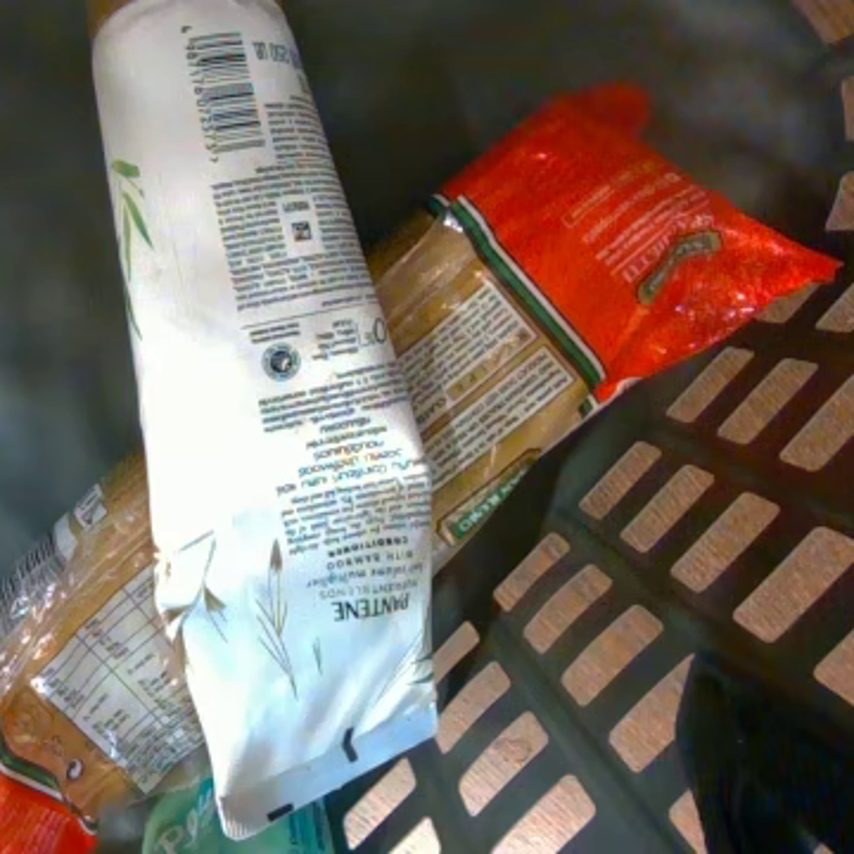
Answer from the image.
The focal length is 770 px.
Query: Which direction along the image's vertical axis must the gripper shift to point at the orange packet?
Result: up
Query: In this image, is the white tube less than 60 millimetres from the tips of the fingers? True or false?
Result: false
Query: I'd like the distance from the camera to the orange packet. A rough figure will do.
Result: approx. 183 millimetres
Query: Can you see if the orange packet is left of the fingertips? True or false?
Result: false
